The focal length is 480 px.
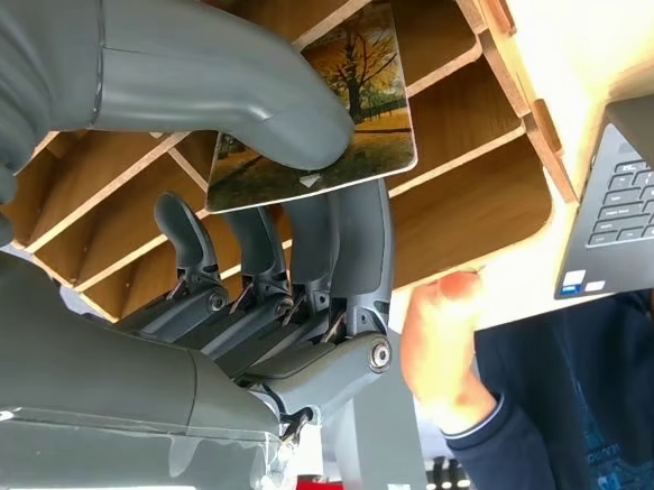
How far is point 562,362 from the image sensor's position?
1.634ft

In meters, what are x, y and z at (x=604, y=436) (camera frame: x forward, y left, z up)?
(0.457, -0.273, -0.189)

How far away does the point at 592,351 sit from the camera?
51.8cm

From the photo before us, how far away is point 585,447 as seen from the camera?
449 mm

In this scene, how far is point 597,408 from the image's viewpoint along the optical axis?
0.476m

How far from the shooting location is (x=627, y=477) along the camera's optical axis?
17.24 inches

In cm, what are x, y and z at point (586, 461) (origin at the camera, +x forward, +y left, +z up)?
(44.1, -24.6, -20.6)

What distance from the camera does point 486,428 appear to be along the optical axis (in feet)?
1.361

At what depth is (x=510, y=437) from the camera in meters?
0.422

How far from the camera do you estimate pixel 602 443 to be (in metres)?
0.453

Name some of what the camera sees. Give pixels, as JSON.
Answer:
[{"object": "card", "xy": [383, 103]}, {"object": "wooden rack", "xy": [453, 195]}]
